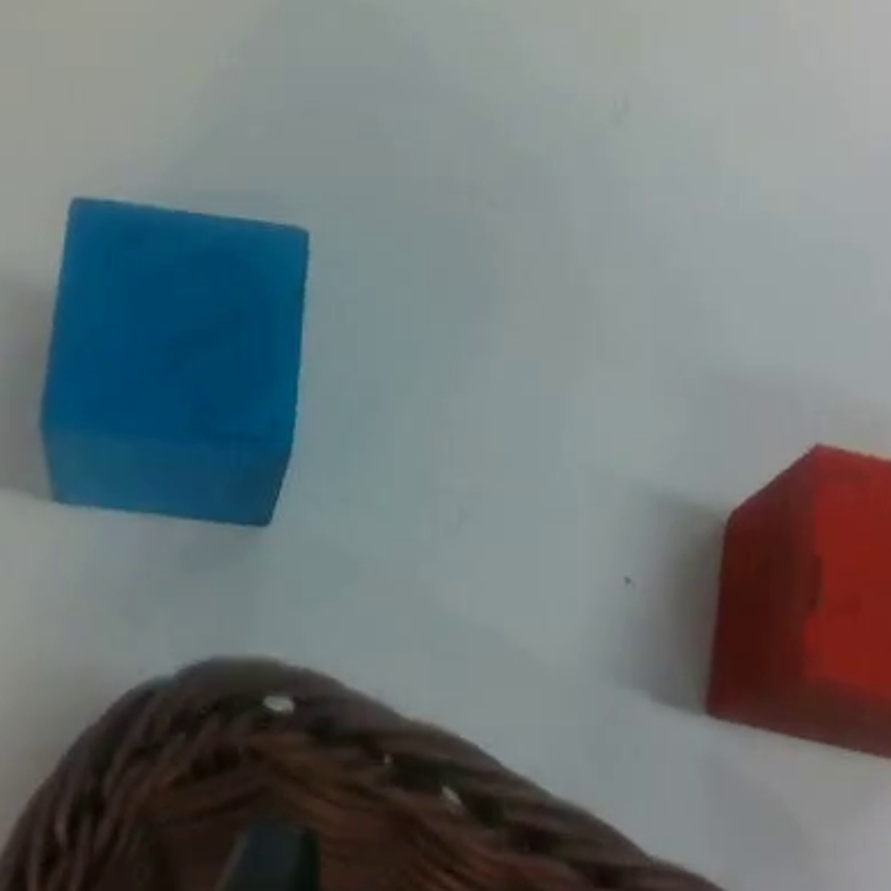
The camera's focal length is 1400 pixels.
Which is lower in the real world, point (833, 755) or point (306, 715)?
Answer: The one that's lower is point (833, 755).
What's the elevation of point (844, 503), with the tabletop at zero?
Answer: Measured up from the tabletop, point (844, 503) is at 0.048 metres.
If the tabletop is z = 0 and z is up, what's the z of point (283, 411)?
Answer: Point (283, 411) is 0.051 metres above the tabletop.
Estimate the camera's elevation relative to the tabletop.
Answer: The lens's height over the tabletop is 0.301 metres.
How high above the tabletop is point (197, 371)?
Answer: Relative to the tabletop, the height of point (197, 371) is 0.051 metres.
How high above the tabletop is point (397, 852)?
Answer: Relative to the tabletop, the height of point (397, 852) is 0.060 metres.
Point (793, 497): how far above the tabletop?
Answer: Relative to the tabletop, the height of point (793, 497) is 0.038 metres.
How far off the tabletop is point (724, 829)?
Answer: Point (724, 829) is 0.000 metres above the tabletop.
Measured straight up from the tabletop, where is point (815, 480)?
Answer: Relative to the tabletop, the height of point (815, 480) is 0.047 metres.
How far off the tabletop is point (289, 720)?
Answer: Measured up from the tabletop, point (289, 720) is at 0.066 metres.
